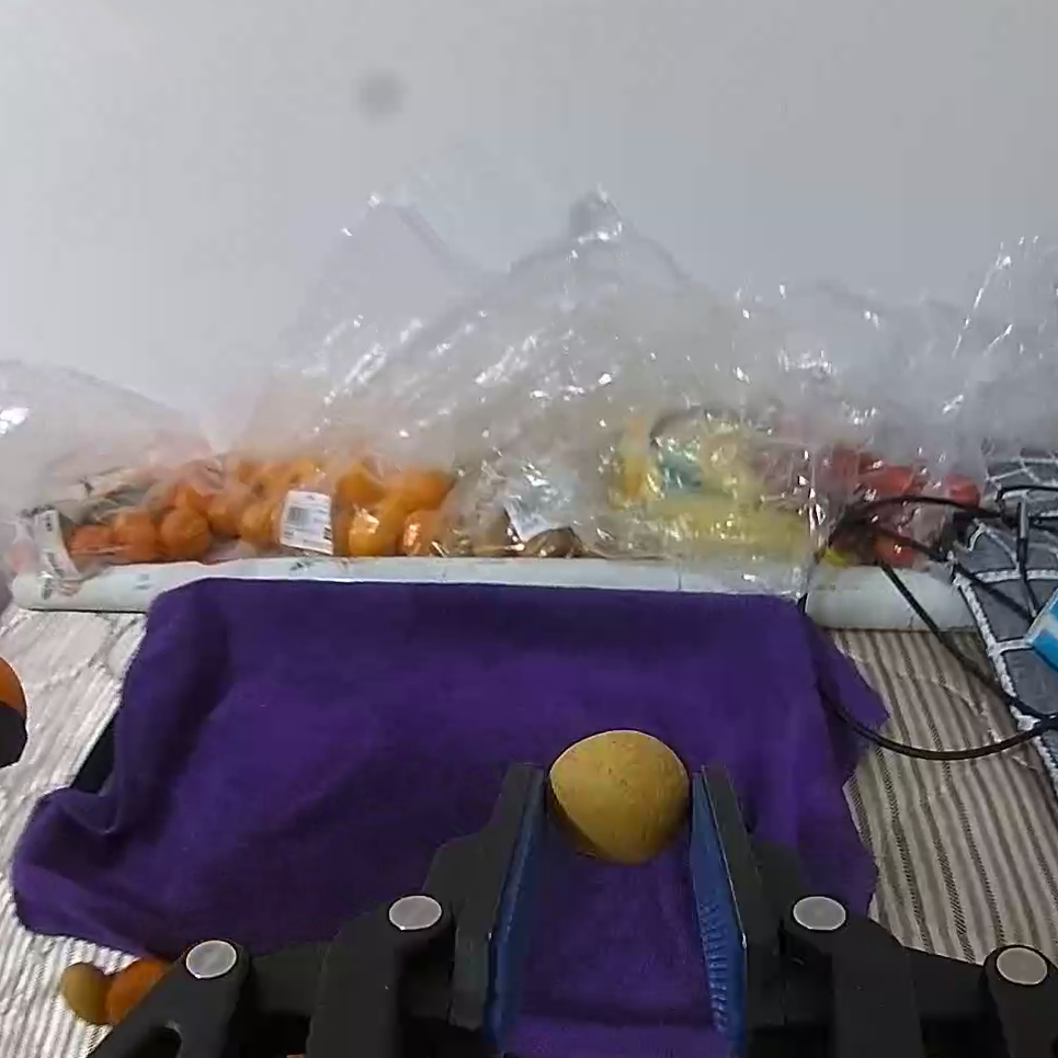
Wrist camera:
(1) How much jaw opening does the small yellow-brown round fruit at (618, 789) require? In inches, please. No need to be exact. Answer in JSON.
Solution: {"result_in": 1}
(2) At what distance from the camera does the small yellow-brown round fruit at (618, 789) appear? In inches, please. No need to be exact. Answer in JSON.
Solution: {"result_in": 4}
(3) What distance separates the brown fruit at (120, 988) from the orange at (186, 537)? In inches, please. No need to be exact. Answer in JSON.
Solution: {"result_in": 13}
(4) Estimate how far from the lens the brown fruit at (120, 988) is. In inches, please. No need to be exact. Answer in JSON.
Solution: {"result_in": 6}
